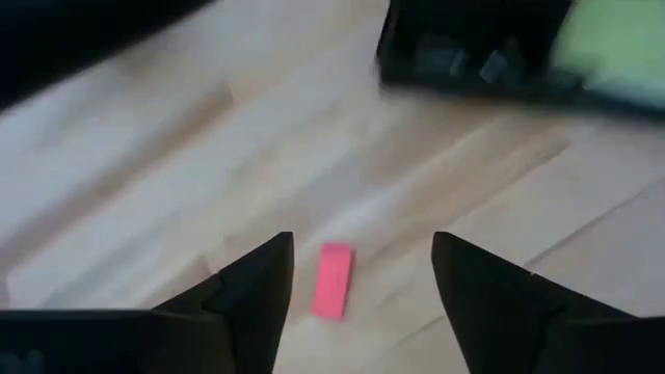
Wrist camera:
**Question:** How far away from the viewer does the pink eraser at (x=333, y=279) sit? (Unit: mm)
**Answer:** About 220mm

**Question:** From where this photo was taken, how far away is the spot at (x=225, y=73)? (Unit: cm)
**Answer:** About 28.3cm

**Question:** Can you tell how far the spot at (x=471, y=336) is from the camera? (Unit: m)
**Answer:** About 0.083m

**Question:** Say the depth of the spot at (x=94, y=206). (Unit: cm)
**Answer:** About 29.3cm

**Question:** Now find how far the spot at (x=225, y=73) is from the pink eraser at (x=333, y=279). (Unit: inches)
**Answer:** About 7.6in

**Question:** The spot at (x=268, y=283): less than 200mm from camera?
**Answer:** Yes

